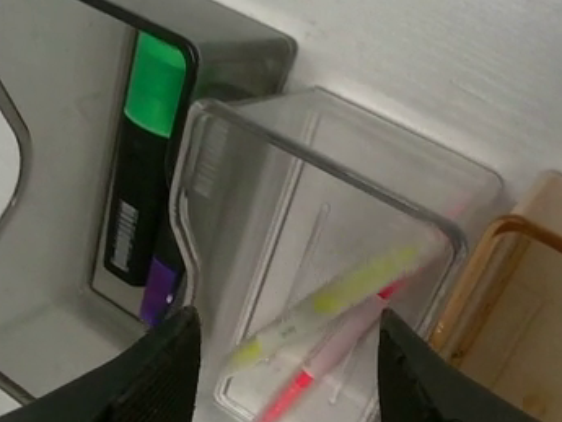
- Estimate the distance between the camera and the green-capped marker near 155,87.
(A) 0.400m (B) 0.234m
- (B) 0.234m
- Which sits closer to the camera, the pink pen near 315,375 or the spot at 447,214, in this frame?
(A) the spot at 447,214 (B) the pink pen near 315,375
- (A) the spot at 447,214
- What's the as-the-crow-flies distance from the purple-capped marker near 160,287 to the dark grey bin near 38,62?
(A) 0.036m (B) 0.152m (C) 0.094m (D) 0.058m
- (C) 0.094m
